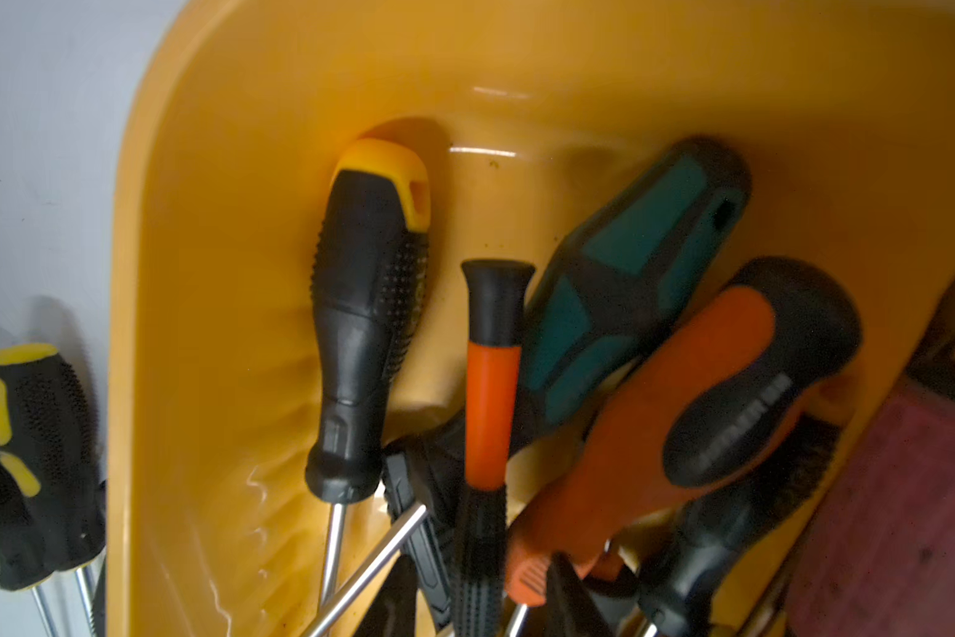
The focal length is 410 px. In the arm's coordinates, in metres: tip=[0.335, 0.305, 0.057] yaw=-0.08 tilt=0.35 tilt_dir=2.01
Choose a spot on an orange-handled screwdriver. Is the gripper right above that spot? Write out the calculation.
Orange-handled screwdriver: pixel (702, 412)
Spot straight below the gripper: (480, 562)
Gap right in the image ≈ 0.044 m
Gap up in the image ≈ 0.039 m
Image right, in the arm's axes = (cos(yaw), sin(yaw)) = (cos(-0.08), sin(-0.08)) = (0.997, -0.080)
Image up, in the arm's axes = (-sin(yaw), cos(yaw)) = (0.080, 0.997)
Move = gap right × image right + gap up × image up = 0.044 × (0.997, -0.080) + 0.039 × (0.080, 0.997) = (0.047, 0.035) m
Goal = tip + move = (0.335, 0.305) + (0.047, 0.035) = (0.382, 0.340) m
Distance to move = √(0.047² + 0.035²) = 0.059 m
Lined up (within 0.02 m)? 0.059 ≥ 0.02, so no
